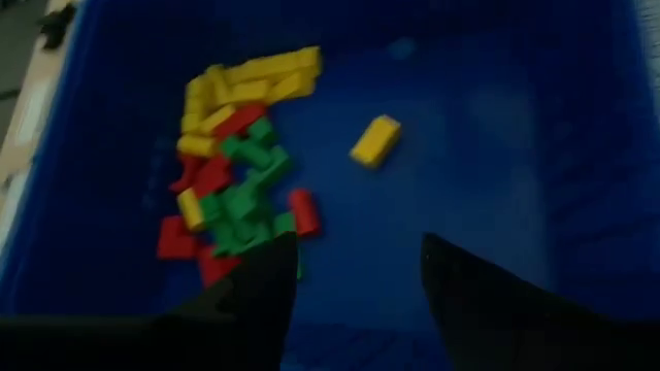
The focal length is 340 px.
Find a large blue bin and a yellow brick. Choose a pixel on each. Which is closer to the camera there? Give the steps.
Large blue bin: pixel (519, 173), depth ~ 38.6 cm
Yellow brick: pixel (378, 138), depth ~ 43.0 cm
Comparison: 38.6 < 43.0
Answer: large blue bin
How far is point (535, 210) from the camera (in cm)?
37.0
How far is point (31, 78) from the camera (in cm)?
91.2
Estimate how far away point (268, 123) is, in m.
0.50
